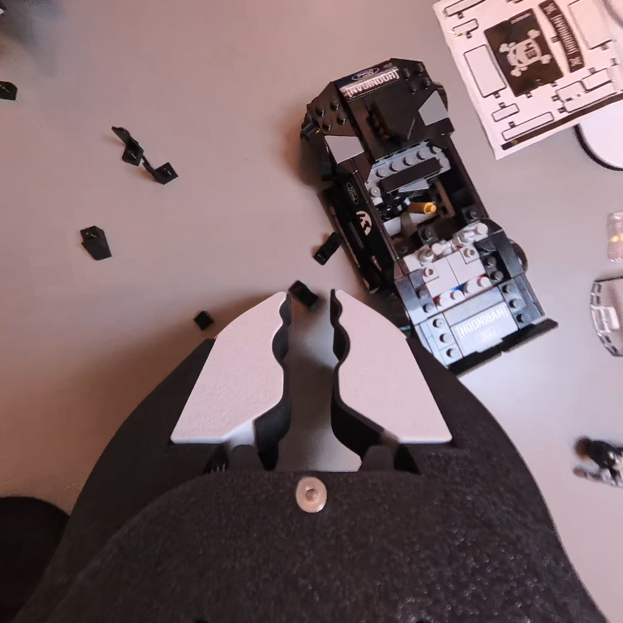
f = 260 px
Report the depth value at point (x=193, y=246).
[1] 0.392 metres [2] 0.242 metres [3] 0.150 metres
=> 3
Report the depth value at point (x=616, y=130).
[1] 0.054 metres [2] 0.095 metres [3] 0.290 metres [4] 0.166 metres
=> 4
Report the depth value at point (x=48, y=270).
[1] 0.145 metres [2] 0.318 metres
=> 1
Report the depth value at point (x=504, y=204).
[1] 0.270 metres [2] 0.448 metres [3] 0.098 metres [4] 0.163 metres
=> 4
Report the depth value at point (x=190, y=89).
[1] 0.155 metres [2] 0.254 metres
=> 1
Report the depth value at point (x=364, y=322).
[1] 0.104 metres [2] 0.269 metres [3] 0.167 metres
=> 1
